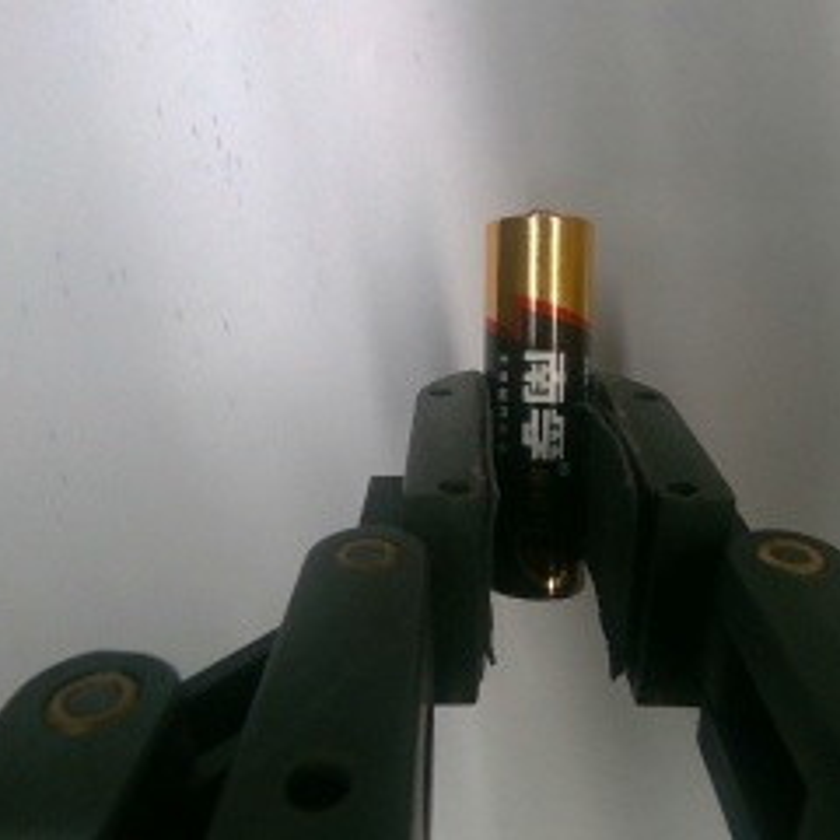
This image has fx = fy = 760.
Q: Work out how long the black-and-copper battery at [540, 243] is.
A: Physically, the black-and-copper battery at [540, 243] is about 4.2 cm in length.
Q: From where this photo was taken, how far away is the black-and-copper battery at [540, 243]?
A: The range from the camera to the black-and-copper battery at [540, 243] is 8.1 cm.
